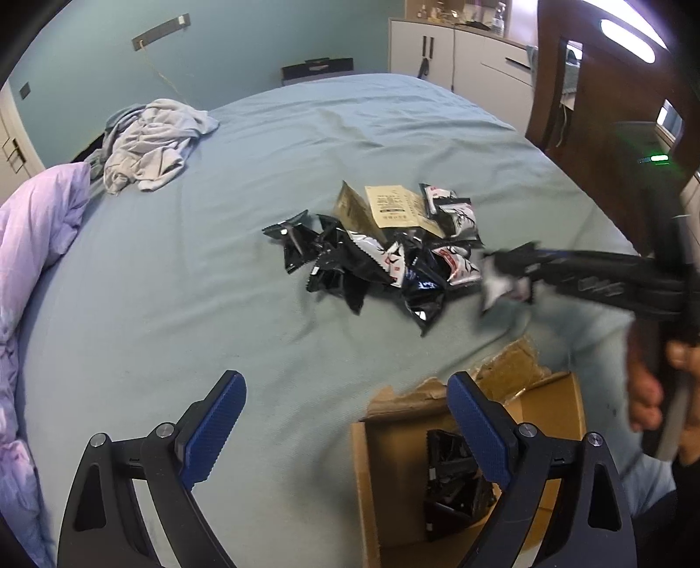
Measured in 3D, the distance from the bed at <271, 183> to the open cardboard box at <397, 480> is 0.39 m.
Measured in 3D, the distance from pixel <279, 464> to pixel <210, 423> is 0.14 m.
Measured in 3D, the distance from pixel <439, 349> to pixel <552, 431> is 0.13 m.
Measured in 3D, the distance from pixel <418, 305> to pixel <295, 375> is 0.12 m.
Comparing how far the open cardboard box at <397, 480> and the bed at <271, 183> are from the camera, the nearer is the open cardboard box.
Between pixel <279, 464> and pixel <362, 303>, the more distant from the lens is pixel <362, 303>.
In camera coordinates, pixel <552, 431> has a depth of 0.16 m.
